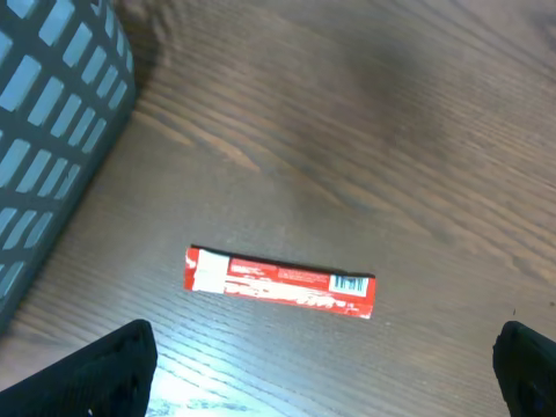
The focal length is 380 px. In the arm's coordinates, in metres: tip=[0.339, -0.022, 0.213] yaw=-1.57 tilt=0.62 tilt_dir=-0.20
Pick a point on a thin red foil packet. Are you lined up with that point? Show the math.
Thin red foil packet: at (282, 282)
Where the gripper would land if it went straight down: (281, 289)
Gap right in the image: about 0.000 m
Gap up in the image: about 0.007 m
Image right, in the arm's axes = (cos(yaw), sin(yaw)) = (cos(-1.57), sin(-1.57)) = (0.001, -1.000)
Image up, in the arm's axes = (-sin(yaw), cos(yaw)) = (1.000, 0.001)
Move = gap right * image right + gap up * image up = 0.000 * (0.001, -1.000) + 0.007 * (1.000, 0.001) = (0.007, 0.000) m
Goal = tip + move = (0.339, -0.022) + (0.007, 0.000) = (0.346, -0.022) m
Length of the move = sqrt(0.007^2 + 0.000^2) = 0.007 m
Lined up (within 0.02 m)? 0.007 < 0.02, so yes
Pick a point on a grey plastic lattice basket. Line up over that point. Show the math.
Grey plastic lattice basket: at (19, 138)
Where the gripper would land if it went straight down: (281, 289)
Gap right in the image: about -0.147 m
Gap up in the image: about 0.084 m
Image right, in the arm's axes = (cos(yaw), sin(yaw)) = (cos(-1.57), sin(-1.57)) = (0.001, -1.000)
Image up, in the arm's axes = (-sin(yaw), cos(yaw)) = (1.000, 0.001)
Move = gap right * image right + gap up * image up = -0.147 * (0.001, -1.000) + 0.084 * (1.000, 0.001) = (0.084, 0.147) m
Goal = tip + move = (0.339, -0.022) + (0.084, 0.147) = (0.423, 0.125) m
Length of the move = sqrt(0.084^2 + 0.147^2) = 0.169 m
Lined up already (within 0.02 m)? 0.169 >= 0.02, so no
